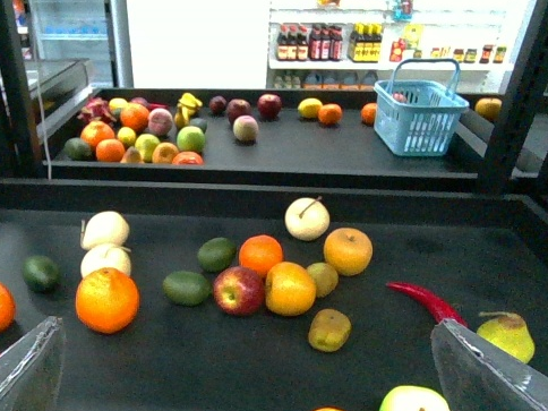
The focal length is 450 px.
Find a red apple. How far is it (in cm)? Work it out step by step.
Pixel: (239, 293)
Endpoints: (213, 290), (264, 290)
Size in the image = 264 − 213 = 51 px
Actual size ≈ 8.1 cm
Distance from the camera = focal length × actual size ÷ size in the image = 450 × 8.1 ÷ 51 = 71.5 cm
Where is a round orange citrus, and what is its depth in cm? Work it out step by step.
Pixel: (109, 297)
Endpoints: (107, 267), (107, 333)
Size in the image = 333 − 267 = 66 px
Actual size ≈ 9.9 cm
Distance from the camera = focal length × actual size ÷ size in the image = 450 × 9.9 ÷ 66 = 67.5 cm
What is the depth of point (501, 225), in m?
1.00
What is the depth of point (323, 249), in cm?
92.4
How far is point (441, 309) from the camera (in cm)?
72.3
